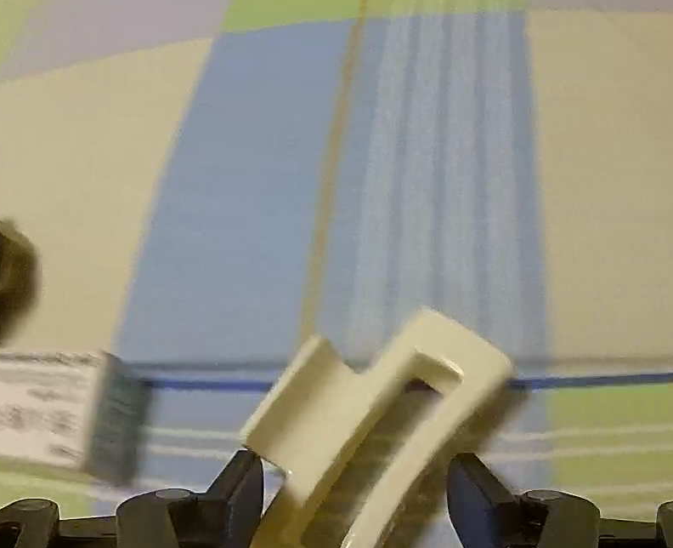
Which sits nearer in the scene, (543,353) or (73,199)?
(543,353)

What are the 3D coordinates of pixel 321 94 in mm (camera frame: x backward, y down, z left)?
(-257, -74, 6)

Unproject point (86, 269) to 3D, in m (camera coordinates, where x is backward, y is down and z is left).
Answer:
(-0.236, -0.003, 0.098)

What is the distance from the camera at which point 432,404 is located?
16.2 cm

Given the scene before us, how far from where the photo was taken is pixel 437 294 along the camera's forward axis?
7.96 inches

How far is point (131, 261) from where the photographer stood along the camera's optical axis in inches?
9.17

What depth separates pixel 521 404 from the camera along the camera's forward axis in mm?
180

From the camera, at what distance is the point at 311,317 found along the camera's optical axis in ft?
0.679

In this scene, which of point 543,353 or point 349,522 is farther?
point 543,353

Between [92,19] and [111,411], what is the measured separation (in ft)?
0.798

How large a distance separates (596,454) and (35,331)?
0.664 feet

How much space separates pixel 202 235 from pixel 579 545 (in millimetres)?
183

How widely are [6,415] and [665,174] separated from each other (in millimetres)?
243

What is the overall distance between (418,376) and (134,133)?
0.586 ft

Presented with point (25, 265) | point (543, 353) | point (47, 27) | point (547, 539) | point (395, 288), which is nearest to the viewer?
point (547, 539)

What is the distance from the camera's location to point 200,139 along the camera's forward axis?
257 millimetres

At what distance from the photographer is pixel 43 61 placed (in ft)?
1.039

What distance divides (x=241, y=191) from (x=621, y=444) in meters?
0.160

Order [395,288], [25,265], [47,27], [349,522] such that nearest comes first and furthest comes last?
1. [349,522]
2. [395,288]
3. [25,265]
4. [47,27]

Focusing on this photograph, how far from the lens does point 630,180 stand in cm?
21.0

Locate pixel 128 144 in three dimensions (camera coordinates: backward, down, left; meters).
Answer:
(-0.266, -0.057, 0.091)

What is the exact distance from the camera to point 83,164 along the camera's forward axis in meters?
0.266

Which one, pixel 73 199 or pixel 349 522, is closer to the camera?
pixel 349 522
